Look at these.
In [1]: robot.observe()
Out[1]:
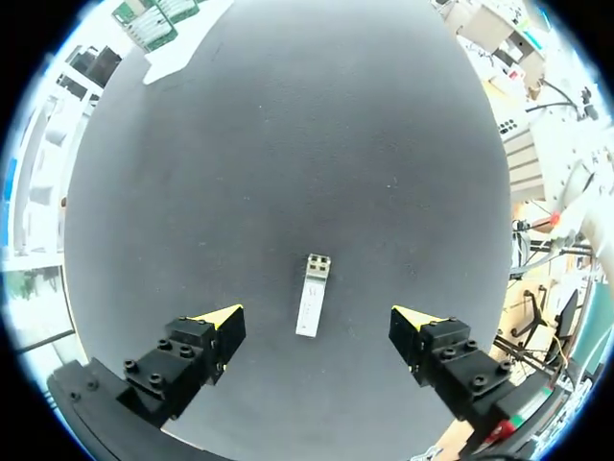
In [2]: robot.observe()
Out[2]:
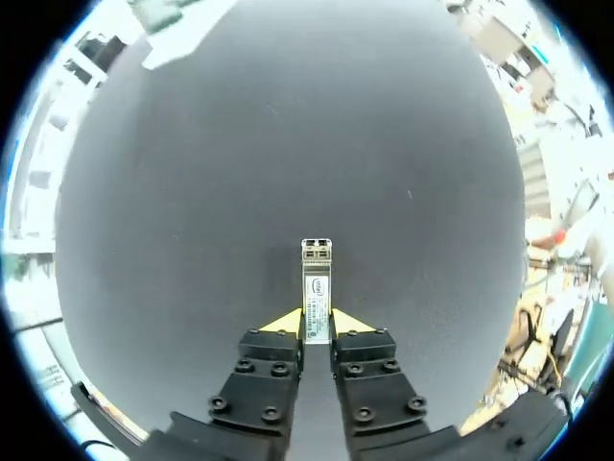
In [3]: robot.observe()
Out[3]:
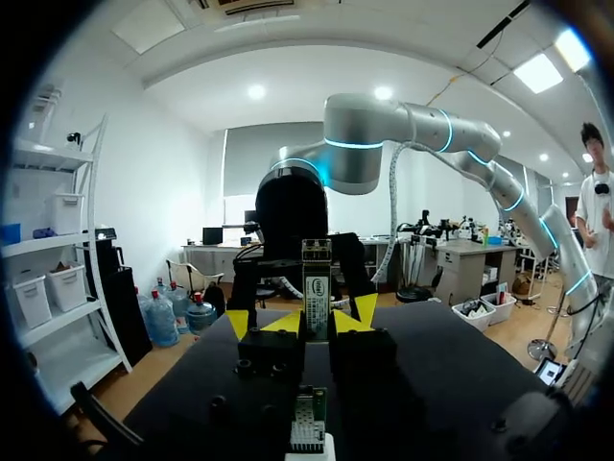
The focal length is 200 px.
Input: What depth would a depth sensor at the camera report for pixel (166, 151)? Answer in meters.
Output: 1.780 meters.
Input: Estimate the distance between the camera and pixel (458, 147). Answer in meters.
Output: 0.330 meters.
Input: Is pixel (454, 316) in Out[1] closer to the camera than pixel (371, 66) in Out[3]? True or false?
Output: True.
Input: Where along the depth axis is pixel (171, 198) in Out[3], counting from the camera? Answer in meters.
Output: 1.994 meters.
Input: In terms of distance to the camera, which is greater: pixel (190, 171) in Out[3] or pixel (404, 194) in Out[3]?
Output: Pixel (404, 194) in Out[3].
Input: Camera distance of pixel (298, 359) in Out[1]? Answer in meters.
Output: 0.128 meters.
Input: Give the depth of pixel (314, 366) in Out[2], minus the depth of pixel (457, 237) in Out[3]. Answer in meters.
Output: -2.266 meters.
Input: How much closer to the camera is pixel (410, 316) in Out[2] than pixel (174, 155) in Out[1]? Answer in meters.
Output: 0.023 meters.
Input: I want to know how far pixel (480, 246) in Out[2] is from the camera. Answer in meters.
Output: 0.116 meters.
